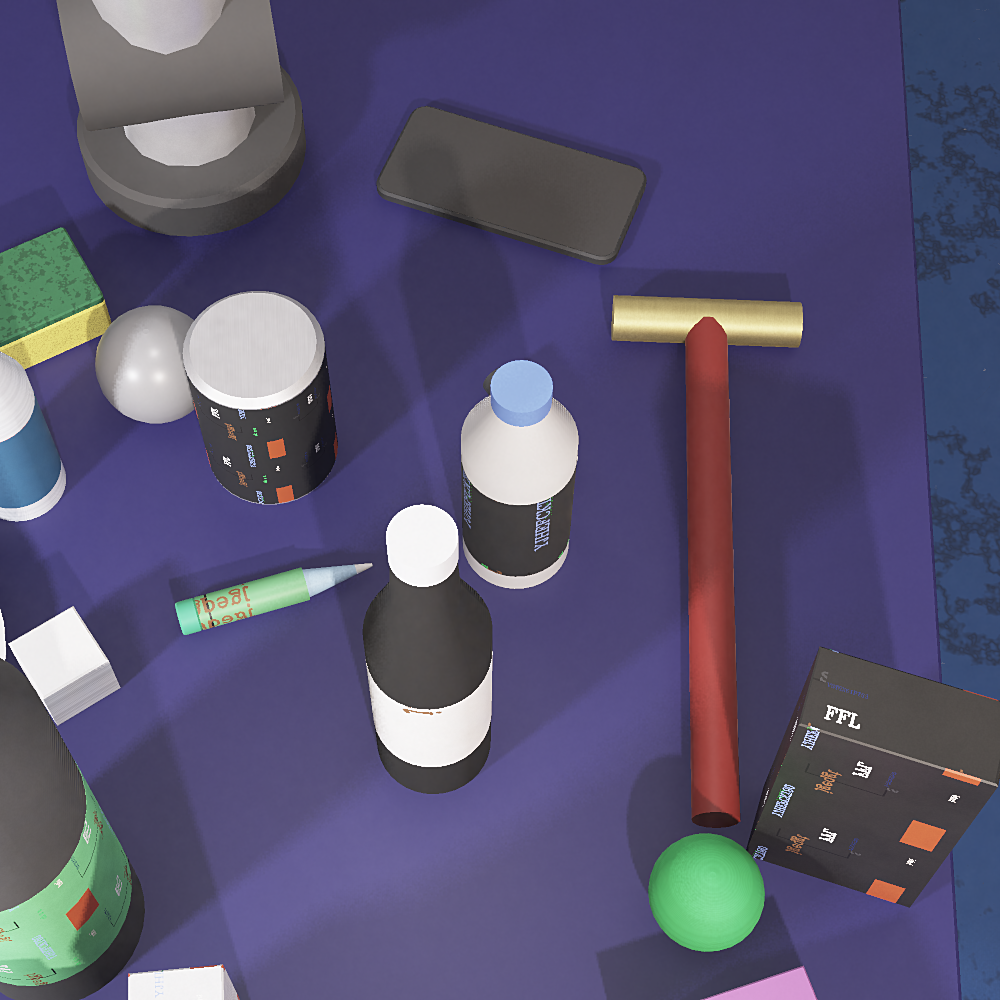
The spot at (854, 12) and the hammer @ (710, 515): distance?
approx. 41.4 cm
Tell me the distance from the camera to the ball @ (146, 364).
approx. 99.4 cm
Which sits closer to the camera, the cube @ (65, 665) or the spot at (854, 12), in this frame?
the cube @ (65, 665)
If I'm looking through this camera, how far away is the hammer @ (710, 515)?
approx. 99.3 cm
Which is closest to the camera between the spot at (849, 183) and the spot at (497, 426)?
the spot at (497, 426)
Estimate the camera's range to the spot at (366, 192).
approx. 113.0 cm
